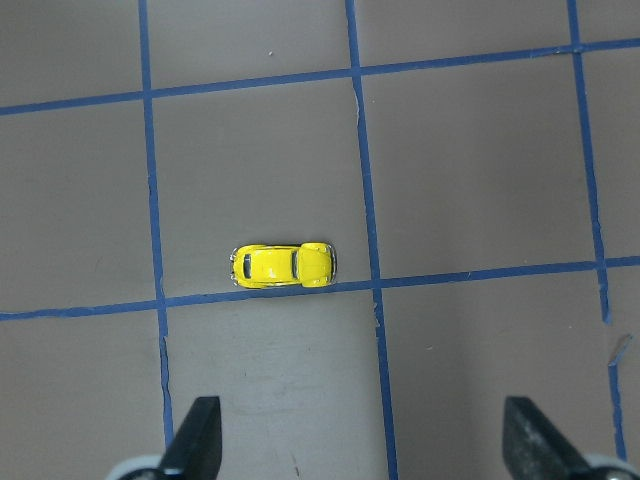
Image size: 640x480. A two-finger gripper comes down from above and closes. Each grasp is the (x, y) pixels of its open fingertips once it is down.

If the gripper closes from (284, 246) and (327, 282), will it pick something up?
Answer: No

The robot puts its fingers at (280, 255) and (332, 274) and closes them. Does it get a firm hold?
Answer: No

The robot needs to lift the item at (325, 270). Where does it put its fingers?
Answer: [[284, 237], [286, 294]]

